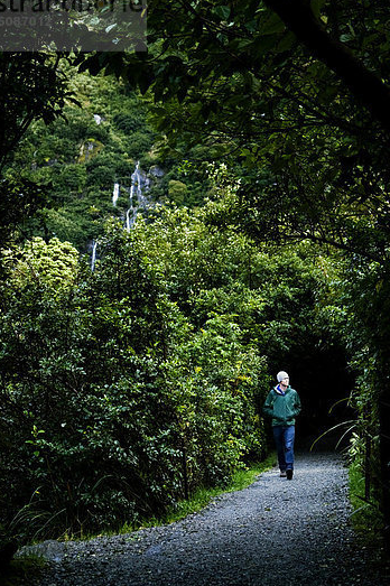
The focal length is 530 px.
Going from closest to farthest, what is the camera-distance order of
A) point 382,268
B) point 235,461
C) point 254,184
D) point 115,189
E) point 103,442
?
1. point 382,268
2. point 254,184
3. point 103,442
4. point 235,461
5. point 115,189

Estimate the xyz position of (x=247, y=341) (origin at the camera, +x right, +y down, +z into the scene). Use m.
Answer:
(1.69, 1.56, 17.26)

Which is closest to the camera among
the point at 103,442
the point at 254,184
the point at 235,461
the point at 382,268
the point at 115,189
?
the point at 382,268

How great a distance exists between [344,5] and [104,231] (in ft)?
18.2

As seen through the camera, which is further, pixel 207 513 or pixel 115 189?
pixel 115 189

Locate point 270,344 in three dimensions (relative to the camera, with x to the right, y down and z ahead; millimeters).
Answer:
(2647, 1805, 18638)

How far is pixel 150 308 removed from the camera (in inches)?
310

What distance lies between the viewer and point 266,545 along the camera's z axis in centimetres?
524

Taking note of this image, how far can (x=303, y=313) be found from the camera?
19319 millimetres

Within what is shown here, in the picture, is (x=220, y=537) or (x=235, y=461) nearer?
(x=220, y=537)

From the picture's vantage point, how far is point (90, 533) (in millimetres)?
6177

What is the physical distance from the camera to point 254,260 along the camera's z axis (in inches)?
748

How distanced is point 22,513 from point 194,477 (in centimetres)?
324

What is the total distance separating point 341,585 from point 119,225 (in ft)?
20.3

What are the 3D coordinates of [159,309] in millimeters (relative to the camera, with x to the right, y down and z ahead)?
(-517, 247, 7835)

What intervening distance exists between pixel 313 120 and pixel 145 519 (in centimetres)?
520

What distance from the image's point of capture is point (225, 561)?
4.71m

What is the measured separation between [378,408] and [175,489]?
13.6ft

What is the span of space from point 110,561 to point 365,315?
3.18 m

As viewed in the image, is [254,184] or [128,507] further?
[128,507]

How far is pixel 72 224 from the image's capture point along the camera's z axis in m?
52.6

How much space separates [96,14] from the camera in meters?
2.81

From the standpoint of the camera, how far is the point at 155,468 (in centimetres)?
718
